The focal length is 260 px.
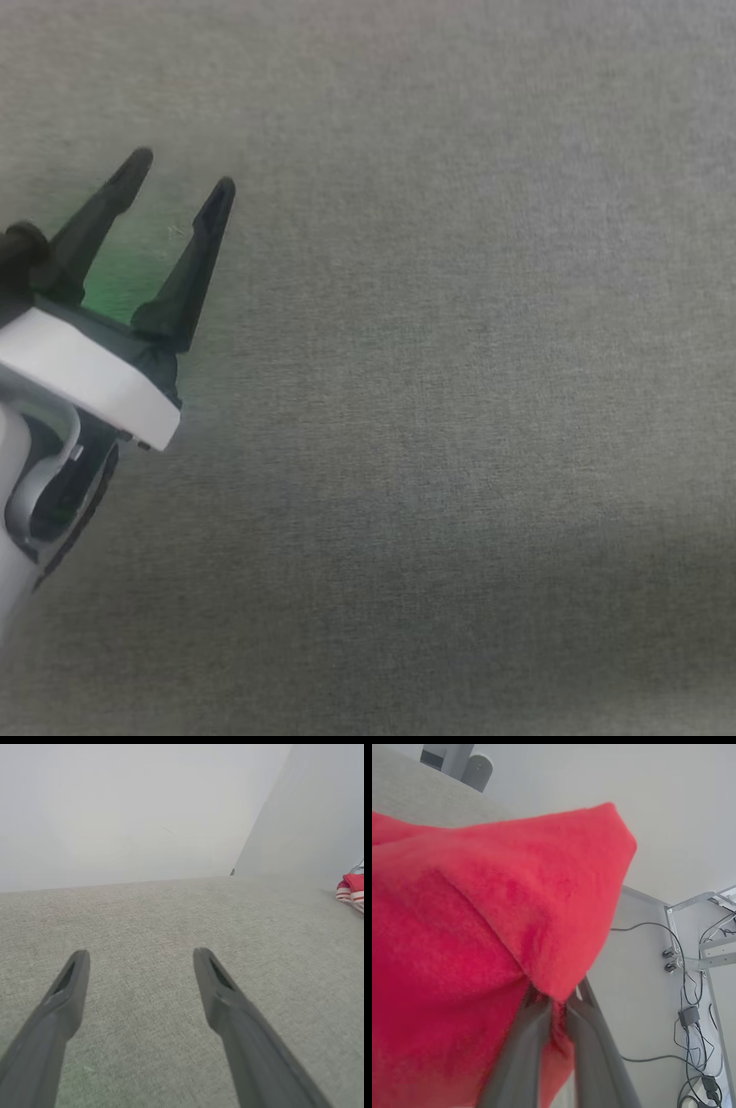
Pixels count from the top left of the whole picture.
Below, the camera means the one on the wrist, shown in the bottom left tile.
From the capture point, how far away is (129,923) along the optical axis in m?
0.21

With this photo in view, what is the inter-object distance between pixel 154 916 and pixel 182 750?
283 mm

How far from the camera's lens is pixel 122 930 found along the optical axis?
20.1 centimetres

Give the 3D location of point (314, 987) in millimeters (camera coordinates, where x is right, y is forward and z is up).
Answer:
(99, 215, -47)

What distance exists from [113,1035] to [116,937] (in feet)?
0.25

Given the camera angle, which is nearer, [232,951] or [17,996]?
[17,996]

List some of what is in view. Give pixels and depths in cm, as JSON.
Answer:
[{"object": "pale wall", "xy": [16, 803], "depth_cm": 27.7}]

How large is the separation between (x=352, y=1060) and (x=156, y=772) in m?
0.39

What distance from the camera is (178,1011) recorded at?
0.516ft

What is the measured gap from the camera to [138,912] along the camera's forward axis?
22.8 cm

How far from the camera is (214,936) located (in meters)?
0.23

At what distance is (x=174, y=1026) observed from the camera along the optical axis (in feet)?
0.49

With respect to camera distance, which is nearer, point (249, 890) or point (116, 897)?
point (116, 897)

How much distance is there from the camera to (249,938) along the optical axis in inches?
9.78

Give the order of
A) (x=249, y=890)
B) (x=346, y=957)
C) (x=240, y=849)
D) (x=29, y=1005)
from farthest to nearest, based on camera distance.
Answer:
(x=240, y=849), (x=249, y=890), (x=346, y=957), (x=29, y=1005)

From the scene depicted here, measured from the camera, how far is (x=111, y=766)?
32.0cm

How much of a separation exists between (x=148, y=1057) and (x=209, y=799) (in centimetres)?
44.0

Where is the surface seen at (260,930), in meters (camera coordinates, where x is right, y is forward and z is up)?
(0.073, 0.267, -0.004)
